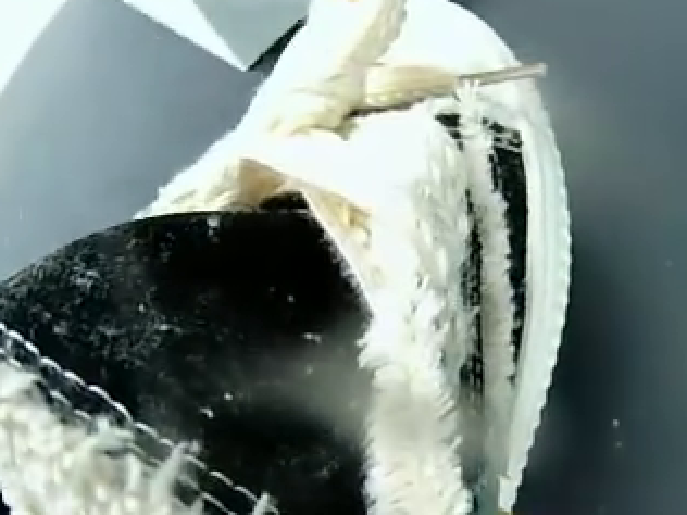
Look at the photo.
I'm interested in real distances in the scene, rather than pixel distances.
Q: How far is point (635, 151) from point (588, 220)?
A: Approximately 48 mm
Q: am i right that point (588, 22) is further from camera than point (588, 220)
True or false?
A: True
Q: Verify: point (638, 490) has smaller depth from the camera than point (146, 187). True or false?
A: True
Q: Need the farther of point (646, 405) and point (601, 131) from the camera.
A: Point (601, 131)
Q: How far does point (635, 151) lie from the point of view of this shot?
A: Approximately 188 mm
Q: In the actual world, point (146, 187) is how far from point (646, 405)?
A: Approximately 300 mm
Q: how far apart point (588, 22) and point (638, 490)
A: Approximately 251 mm
